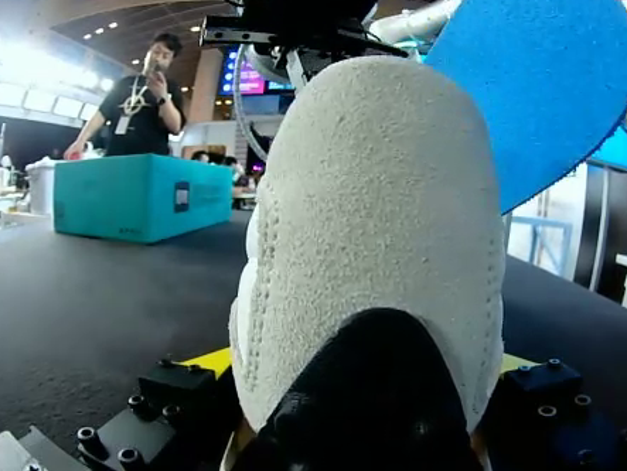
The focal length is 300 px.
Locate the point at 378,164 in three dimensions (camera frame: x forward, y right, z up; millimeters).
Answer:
(60, 13, 15)

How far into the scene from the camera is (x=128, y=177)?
1.354 ft

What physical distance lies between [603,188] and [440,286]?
2.112 meters

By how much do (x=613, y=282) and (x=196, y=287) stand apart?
2227 mm

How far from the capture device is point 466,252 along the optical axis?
5.9 cm

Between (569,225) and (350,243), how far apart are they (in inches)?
97.08

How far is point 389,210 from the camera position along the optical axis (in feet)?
0.194

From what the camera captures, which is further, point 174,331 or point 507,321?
point 507,321

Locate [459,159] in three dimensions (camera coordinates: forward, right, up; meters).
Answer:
(0.060, 0.032, 0.017)

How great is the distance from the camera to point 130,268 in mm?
307

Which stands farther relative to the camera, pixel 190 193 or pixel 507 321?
pixel 190 193

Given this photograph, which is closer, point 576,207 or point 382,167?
point 382,167

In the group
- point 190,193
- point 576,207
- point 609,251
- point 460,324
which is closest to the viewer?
point 460,324

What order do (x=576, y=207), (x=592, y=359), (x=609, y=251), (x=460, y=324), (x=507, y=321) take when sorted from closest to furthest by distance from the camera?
(x=460, y=324) < (x=592, y=359) < (x=507, y=321) < (x=609, y=251) < (x=576, y=207)

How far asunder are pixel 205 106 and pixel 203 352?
7.142 m

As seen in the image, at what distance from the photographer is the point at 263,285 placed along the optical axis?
6.5 cm

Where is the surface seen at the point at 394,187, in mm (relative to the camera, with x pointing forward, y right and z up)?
(59, 16, 10)

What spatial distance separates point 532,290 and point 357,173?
1.151 feet

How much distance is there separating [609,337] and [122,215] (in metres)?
0.643

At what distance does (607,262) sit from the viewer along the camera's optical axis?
3.932ft

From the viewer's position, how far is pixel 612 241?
46.23 inches

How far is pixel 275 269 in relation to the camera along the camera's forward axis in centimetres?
6.4

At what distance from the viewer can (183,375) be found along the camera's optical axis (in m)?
0.071
